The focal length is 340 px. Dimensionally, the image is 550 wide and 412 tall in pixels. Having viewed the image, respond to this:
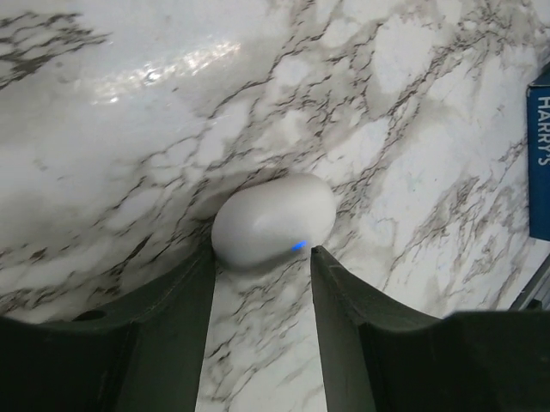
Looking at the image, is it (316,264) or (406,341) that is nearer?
(406,341)

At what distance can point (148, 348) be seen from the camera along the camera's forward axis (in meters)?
0.072

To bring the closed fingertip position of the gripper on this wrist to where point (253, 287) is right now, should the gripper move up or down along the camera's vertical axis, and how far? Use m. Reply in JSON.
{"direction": "down", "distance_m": 0.021}

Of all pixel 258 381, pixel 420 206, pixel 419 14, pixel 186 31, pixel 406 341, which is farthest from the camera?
pixel 420 206

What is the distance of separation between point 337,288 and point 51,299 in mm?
101

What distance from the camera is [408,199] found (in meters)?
0.241

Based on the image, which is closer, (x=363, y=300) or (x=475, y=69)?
(x=363, y=300)

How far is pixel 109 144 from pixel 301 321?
0.139 metres

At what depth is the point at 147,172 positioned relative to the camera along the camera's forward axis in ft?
0.430

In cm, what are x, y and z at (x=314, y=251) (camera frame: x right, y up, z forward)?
(1.5, -1.6, 13.5)

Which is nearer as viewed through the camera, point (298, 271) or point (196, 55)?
point (196, 55)

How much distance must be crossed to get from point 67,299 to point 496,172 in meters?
0.359

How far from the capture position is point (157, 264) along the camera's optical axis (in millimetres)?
140

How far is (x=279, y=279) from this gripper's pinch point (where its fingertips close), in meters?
0.039

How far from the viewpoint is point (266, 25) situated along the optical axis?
150 mm

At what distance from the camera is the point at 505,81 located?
0.988 ft

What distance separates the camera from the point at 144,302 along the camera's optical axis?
0.278ft

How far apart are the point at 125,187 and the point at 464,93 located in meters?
0.258

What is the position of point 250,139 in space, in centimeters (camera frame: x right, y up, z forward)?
(-1.2, 3.3, 15.6)

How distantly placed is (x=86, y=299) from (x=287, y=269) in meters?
0.097

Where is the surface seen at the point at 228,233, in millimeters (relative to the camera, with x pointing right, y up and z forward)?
(-20, -9, 135)

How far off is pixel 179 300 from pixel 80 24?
9.6cm

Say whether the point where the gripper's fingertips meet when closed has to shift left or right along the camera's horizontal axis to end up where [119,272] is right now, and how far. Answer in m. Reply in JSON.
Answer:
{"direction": "left", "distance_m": 0.056}

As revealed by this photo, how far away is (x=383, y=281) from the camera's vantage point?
0.792 feet

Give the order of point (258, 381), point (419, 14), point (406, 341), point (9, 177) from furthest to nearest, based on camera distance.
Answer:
point (419, 14)
point (258, 381)
point (9, 177)
point (406, 341)

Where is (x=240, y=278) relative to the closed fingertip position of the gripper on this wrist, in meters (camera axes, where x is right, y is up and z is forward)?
(-0.012, -0.015, 0.017)

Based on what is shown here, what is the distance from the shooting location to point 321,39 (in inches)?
6.68
